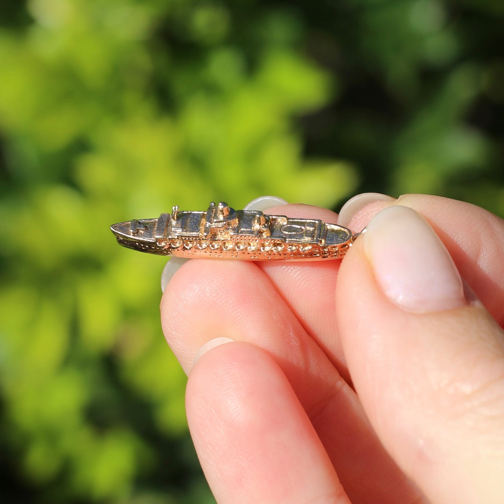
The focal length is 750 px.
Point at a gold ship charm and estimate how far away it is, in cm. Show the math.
Position in the image: (235, 235)
Opposite edges: (112, 232), (352, 240)
Span in pixels = √((352 - 112)² + (240 - 232)²) = 240 px
Physical span ≈ 3.2 cm
Distance from the camera = focal length · physical span / span in pixels = 750 · 3.2 / 240 = 10.0 cm
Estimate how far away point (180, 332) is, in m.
0.102
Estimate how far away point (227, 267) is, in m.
0.101
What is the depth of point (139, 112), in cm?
13.1
